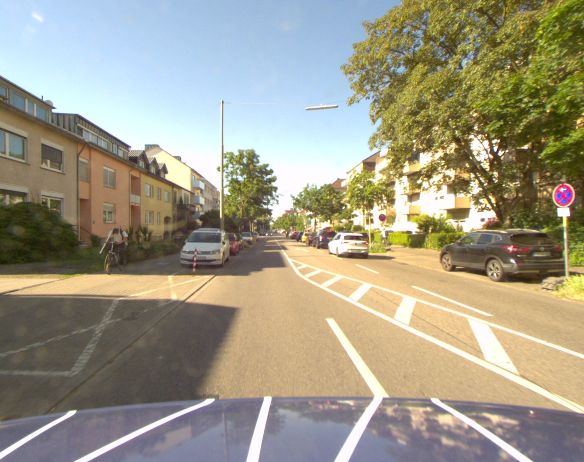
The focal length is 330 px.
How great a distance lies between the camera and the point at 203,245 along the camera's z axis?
13.7m

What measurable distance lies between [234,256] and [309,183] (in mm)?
37290

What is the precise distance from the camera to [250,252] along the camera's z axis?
24178mm

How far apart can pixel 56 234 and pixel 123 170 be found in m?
15.9

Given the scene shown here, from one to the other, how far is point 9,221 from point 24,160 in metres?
5.52

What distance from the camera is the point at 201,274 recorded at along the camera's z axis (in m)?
12.4

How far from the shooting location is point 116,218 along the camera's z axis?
90.6 feet

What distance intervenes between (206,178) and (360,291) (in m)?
53.5

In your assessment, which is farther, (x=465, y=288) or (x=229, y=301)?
(x=465, y=288)

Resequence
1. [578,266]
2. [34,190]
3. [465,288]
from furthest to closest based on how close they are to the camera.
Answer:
[34,190], [578,266], [465,288]

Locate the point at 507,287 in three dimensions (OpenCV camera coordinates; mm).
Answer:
(6366, 1685, 10196)

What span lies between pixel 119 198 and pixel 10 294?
74.3 ft

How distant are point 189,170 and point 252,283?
162ft

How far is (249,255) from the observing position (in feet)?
72.1

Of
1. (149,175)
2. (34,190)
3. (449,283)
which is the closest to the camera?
(449,283)

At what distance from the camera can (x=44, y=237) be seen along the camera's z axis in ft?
46.2

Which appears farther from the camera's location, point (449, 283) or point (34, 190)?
point (34, 190)

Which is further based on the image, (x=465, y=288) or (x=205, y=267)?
(x=205, y=267)

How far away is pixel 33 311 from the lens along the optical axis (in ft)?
20.8

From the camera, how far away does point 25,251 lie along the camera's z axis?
1309cm

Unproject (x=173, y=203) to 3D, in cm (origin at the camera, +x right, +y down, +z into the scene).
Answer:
(-1658, -380, 4409)

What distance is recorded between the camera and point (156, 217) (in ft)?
123

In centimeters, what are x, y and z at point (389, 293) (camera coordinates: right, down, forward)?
(249, 161, 867)
